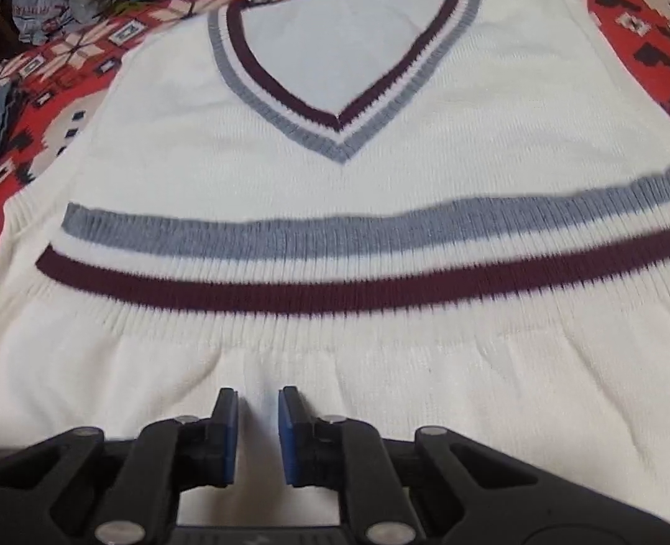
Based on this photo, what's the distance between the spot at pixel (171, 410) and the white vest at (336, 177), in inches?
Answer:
Around 5.0 in.
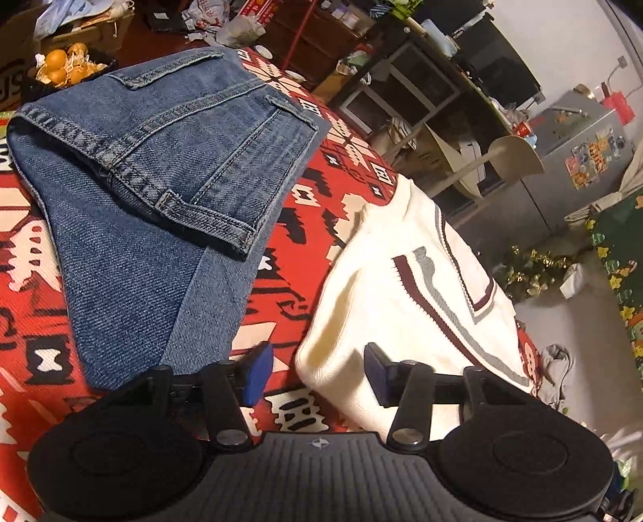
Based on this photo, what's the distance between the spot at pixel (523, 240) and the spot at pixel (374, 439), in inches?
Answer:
Around 78.1 in.
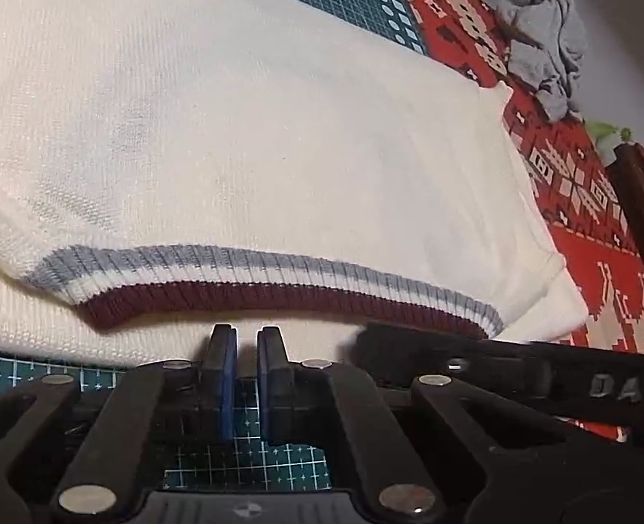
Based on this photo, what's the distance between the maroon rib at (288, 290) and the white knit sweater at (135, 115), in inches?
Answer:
Around 3.2 in.
